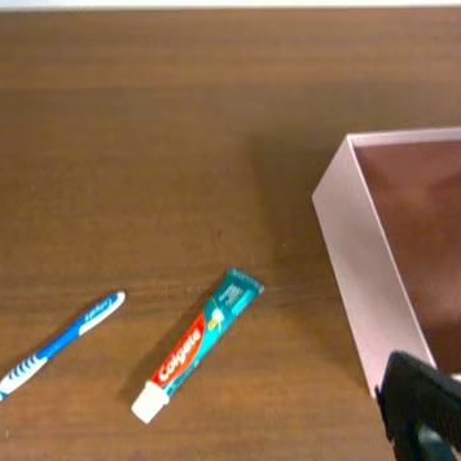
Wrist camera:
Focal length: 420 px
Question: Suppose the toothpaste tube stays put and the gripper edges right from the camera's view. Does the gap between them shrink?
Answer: Yes.

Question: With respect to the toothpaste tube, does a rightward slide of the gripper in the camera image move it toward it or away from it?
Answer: Toward it.

